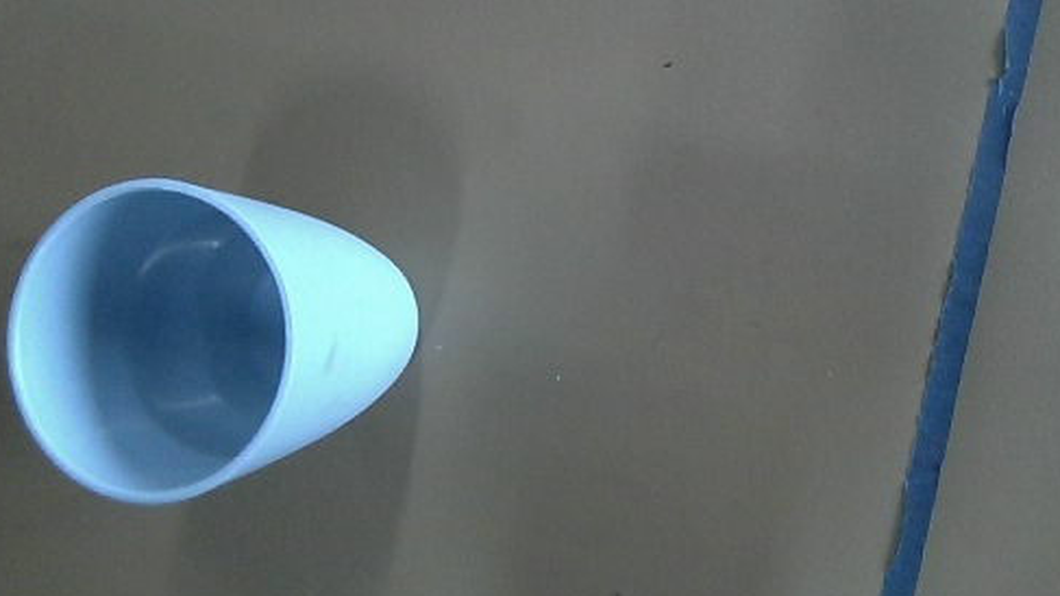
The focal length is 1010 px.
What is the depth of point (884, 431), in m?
0.319
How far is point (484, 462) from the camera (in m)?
0.337
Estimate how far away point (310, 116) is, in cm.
35.4
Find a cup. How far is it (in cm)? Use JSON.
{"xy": [201, 331], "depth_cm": 31.7}
